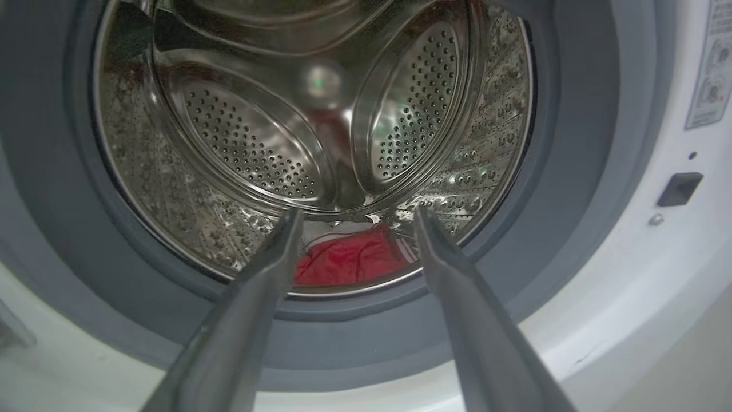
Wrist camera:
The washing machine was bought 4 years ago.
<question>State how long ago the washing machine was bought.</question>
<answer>The washing machine was bought 4 years ago.</answer>
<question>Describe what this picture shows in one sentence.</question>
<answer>A gripper's two grey fingers point into the open drum of a white washing machine, where red fabric with some white or grey material lies at the bottom.</answer>
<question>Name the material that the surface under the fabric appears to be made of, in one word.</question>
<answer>Metal</answer>
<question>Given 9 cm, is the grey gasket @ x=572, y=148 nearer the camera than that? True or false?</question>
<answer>False.</answer>
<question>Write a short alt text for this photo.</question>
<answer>Two gripper fingers reach toward red fabric inside a front-loading washing machine.</answer>
